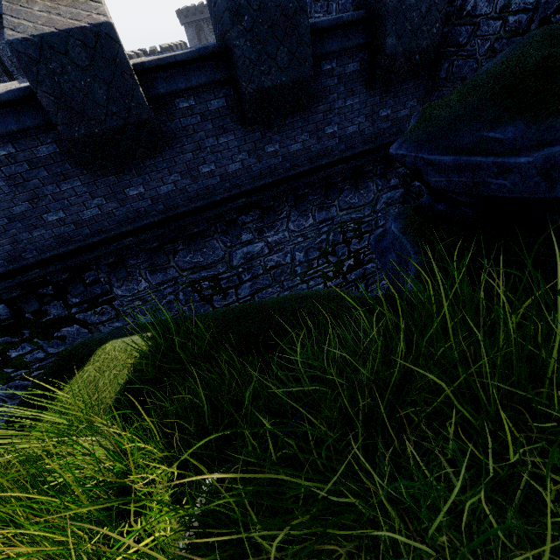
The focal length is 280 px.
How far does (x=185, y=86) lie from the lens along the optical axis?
488cm

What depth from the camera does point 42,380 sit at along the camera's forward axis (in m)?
3.62

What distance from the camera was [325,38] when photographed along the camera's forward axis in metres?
5.41

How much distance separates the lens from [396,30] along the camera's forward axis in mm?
5316

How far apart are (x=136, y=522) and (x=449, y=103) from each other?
6077mm

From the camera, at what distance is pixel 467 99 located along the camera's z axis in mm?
3758

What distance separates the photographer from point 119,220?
19.1 feet

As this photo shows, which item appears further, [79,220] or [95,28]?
[79,220]

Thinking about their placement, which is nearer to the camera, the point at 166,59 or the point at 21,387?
the point at 166,59

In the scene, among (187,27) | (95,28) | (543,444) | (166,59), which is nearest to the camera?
(543,444)

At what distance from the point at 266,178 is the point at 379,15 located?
3670 millimetres

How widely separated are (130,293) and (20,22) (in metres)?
5.33

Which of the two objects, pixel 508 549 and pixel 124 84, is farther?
pixel 124 84

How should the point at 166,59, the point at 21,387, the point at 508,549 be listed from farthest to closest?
the point at 21,387, the point at 166,59, the point at 508,549

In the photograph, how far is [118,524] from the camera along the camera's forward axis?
6.69 ft

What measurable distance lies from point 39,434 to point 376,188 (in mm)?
9128

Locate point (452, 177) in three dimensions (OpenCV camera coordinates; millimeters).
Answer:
(2229, -1326, 3611)

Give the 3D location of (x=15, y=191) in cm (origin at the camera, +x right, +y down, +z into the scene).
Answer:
(-460, -154, 487)

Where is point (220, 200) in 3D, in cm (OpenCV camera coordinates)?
(-137, -181, 640)

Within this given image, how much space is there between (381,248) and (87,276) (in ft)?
21.9

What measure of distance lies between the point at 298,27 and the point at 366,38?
70.2 inches

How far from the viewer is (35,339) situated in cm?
712

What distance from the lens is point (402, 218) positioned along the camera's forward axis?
453 centimetres
